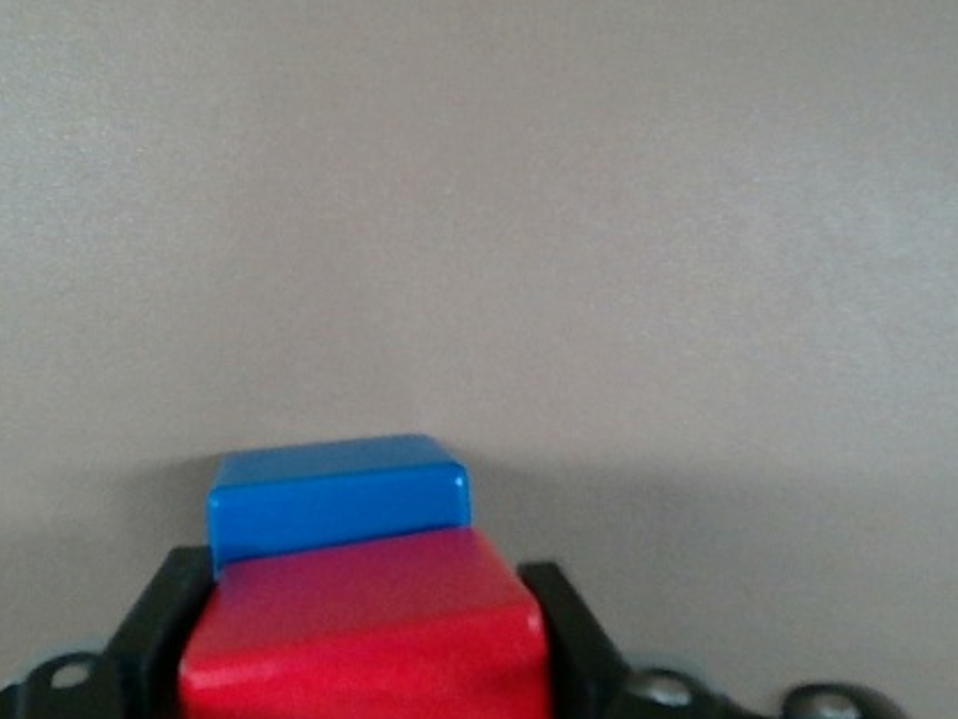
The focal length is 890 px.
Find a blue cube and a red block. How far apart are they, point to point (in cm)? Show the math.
Blue cube: at (336, 499), depth: about 16.6 cm
Red block: at (366, 690), depth: about 13.0 cm
Offset across the image: about 2.1 cm
Depth offset = 16.6 - 13.0 = 3.6 cm
Distance = sqrt(offset across the image^2 + depth offset^2) = sqrt(2.1^2 + 3.6^2) = 4.2 cm
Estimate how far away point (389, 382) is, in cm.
21.5
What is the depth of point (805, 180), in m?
0.235
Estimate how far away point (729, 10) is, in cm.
23.4
